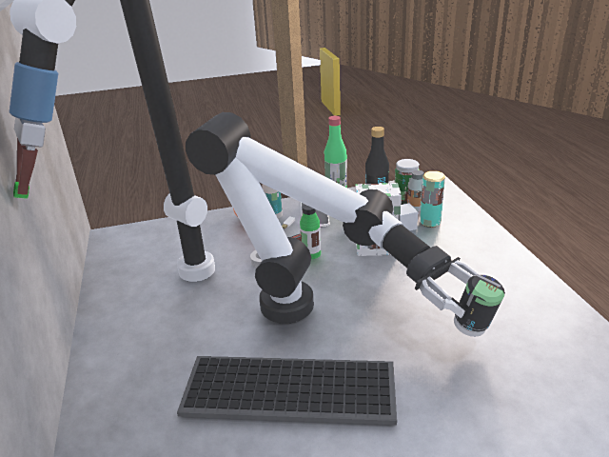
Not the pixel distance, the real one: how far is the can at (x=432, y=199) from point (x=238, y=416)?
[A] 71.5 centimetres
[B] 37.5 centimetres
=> [A]
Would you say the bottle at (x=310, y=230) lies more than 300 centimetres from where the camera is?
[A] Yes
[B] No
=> [B]
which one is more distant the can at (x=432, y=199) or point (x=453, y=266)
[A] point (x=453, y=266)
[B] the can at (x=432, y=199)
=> [B]
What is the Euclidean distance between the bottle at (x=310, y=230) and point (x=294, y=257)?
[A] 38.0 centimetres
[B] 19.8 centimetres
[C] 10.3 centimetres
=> [B]
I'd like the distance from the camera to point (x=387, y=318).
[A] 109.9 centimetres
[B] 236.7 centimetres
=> [A]
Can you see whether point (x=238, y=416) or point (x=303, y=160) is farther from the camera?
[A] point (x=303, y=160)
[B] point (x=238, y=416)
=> [A]
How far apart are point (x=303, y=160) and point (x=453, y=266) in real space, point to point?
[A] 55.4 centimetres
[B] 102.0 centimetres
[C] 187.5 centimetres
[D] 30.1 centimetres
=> [C]
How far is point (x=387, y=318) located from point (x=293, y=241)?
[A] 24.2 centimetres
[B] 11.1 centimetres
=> [A]
